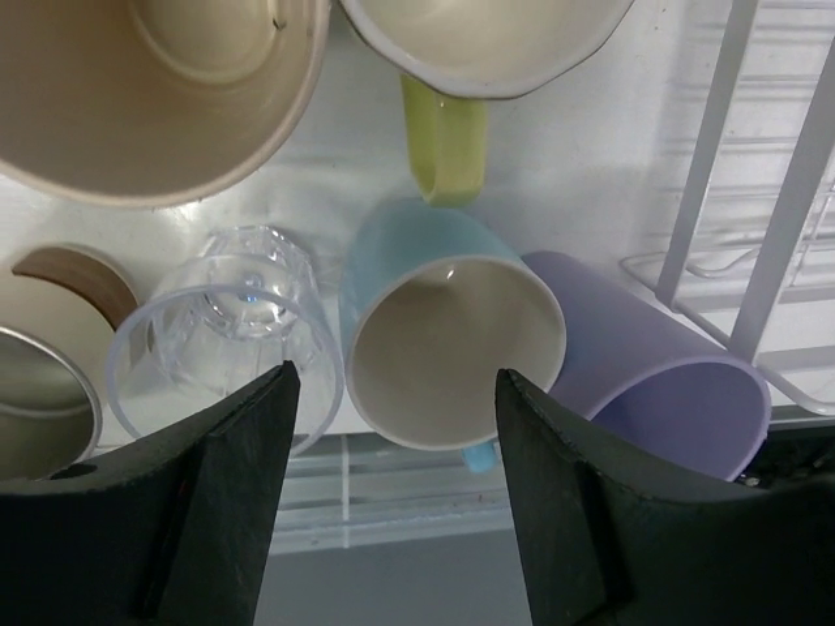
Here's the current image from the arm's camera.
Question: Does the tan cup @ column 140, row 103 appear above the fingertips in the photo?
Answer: Yes.

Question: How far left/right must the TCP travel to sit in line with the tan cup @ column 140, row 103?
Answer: Left: 82 millimetres.

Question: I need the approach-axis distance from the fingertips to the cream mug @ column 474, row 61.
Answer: 61 millimetres.

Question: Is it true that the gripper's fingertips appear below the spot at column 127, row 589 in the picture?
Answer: No.

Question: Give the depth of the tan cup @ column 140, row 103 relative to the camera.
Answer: 160 millimetres.

